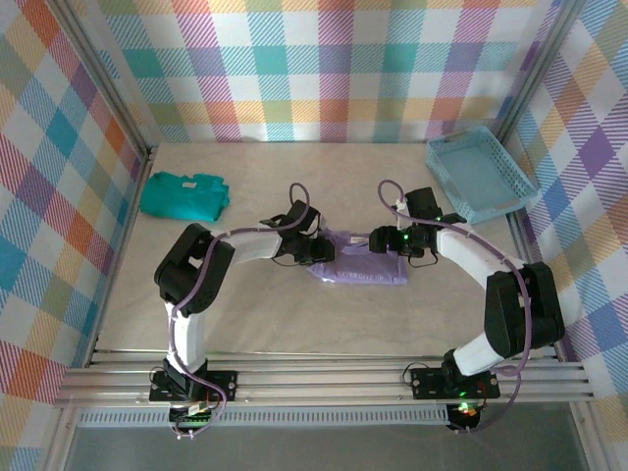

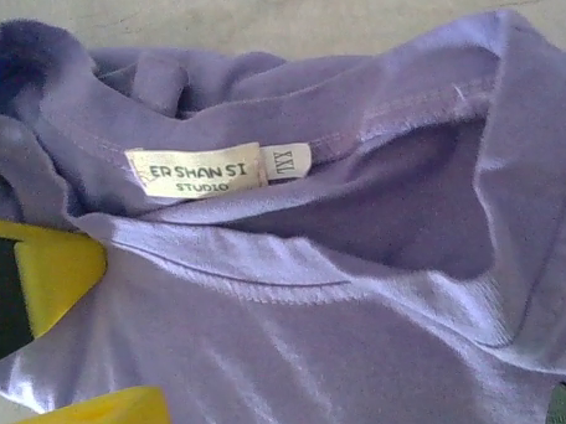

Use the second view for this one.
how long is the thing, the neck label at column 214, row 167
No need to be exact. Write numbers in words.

fifty-three millimetres

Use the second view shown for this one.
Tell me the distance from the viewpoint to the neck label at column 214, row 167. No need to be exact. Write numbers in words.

one hundred thirty-eight millimetres

